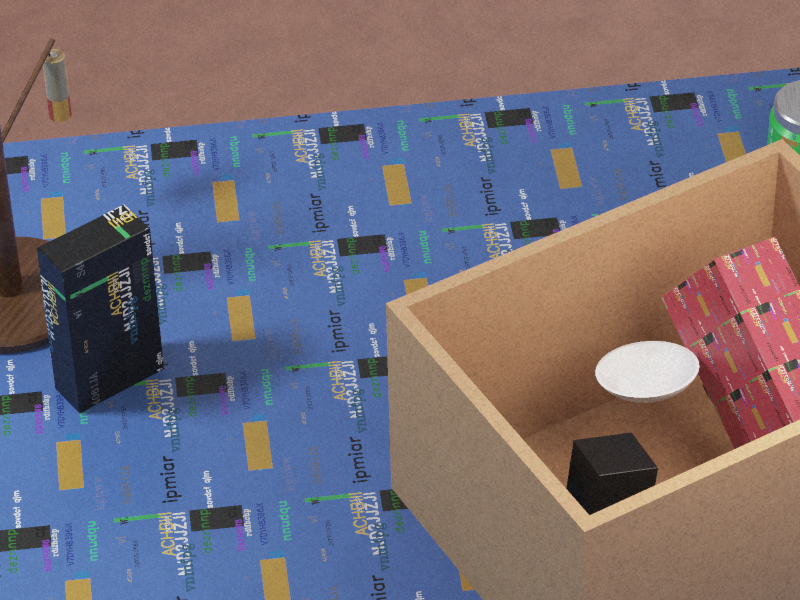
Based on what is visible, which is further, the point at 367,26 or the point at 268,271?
the point at 367,26

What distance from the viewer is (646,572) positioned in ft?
7.934

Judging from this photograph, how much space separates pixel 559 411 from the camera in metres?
2.722

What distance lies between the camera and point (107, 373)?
2.749m

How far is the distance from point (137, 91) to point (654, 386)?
1.699 meters

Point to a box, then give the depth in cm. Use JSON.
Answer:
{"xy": [101, 308], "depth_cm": 269.6}

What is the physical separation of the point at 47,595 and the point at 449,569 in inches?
13.42

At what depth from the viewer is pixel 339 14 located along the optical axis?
13.990ft

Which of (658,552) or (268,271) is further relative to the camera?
(268,271)

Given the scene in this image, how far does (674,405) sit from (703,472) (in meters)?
0.363

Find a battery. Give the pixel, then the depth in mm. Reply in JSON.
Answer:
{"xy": [57, 86], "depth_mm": 2811}

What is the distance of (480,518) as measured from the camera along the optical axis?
252.2cm

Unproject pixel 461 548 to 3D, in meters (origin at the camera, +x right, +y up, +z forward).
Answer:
(0.052, -0.209, 2.586)

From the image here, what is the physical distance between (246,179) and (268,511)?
0.443 meters

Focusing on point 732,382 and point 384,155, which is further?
point 384,155

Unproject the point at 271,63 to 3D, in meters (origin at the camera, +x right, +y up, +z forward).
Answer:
(-0.175, 0.322, 4.187)

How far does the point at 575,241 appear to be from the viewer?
8.506 feet

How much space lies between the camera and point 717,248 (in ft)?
8.860

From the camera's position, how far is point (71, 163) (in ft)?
9.877
